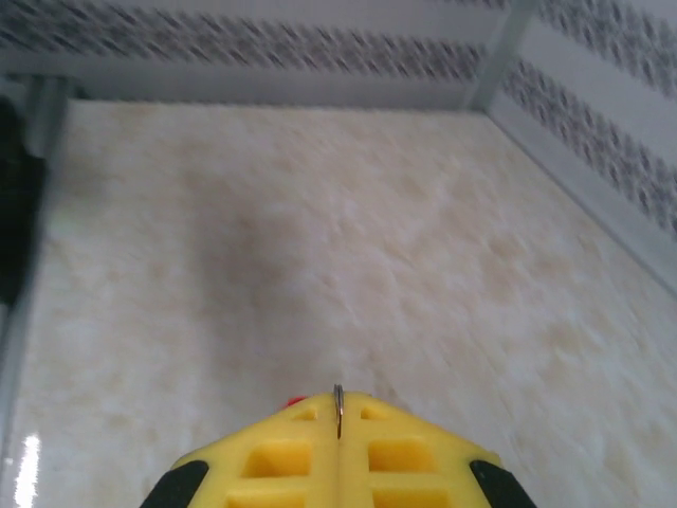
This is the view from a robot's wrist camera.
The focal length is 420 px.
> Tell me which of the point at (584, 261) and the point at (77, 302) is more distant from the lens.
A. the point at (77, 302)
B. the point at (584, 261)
B
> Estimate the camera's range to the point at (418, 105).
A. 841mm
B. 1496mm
A
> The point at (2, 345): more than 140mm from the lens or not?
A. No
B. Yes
B
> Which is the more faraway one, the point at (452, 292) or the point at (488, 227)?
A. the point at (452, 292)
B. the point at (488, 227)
B
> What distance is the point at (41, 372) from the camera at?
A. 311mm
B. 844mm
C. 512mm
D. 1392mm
A
